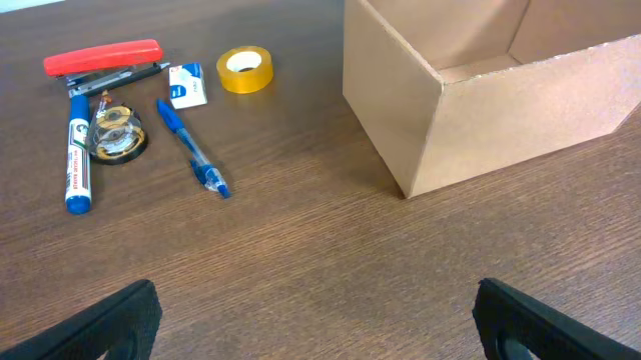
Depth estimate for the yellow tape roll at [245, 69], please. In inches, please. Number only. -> 12.6
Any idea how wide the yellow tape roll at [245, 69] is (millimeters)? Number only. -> 52
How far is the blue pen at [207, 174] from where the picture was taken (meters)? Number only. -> 0.254
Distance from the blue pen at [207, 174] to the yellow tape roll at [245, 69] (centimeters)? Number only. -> 12.5
